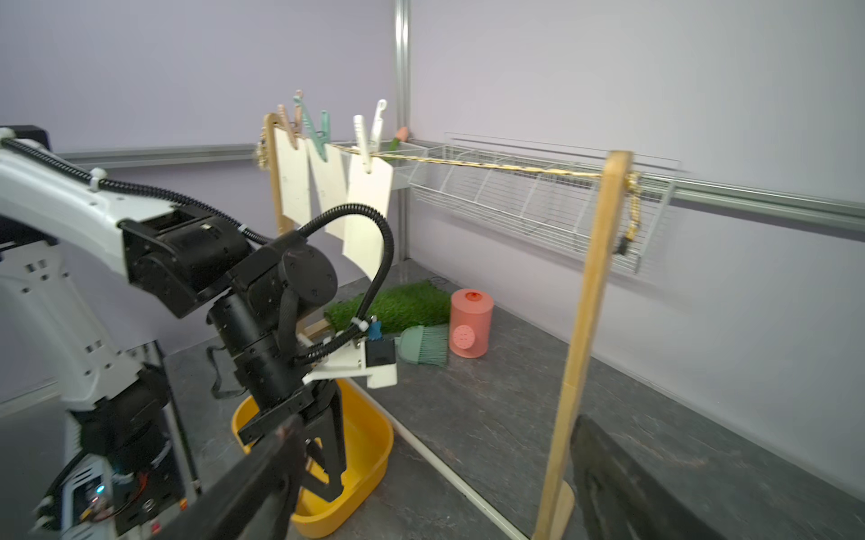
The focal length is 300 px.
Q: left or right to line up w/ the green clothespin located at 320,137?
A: left
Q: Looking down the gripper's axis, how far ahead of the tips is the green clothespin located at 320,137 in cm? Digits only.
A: 37.6
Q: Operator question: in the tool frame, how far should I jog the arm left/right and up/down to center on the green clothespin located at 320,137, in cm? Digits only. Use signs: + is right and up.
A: -16.0, 4.6
